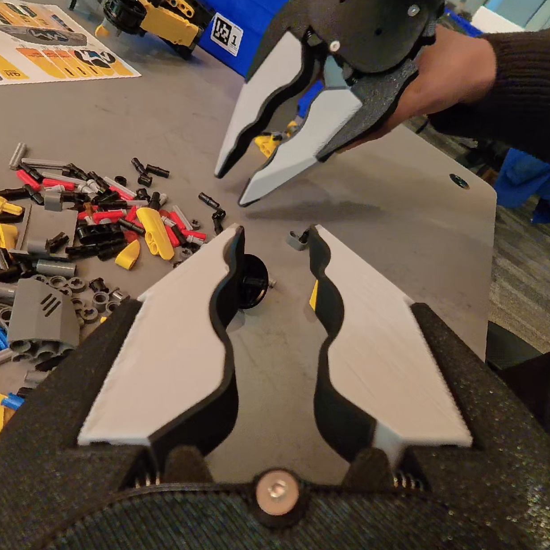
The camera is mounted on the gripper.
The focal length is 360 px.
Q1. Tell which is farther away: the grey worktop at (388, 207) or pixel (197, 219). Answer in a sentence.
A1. As for the grey worktop at (388, 207) and pixel (197, 219), the farther away is the grey worktop at (388, 207).

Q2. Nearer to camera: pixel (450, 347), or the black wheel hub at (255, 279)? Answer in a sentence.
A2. Out of pixel (450, 347) and the black wheel hub at (255, 279), closest to the camera is pixel (450, 347).

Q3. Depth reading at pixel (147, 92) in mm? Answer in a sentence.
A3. Pixel (147, 92) appears at a camera distance of 328 mm.

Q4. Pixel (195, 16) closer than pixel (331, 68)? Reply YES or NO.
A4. NO

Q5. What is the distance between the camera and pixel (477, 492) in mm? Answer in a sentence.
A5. The distance from the camera to pixel (477, 492) is 56 mm.

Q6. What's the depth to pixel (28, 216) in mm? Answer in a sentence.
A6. Pixel (28, 216) lies at roughly 190 mm from the camera.

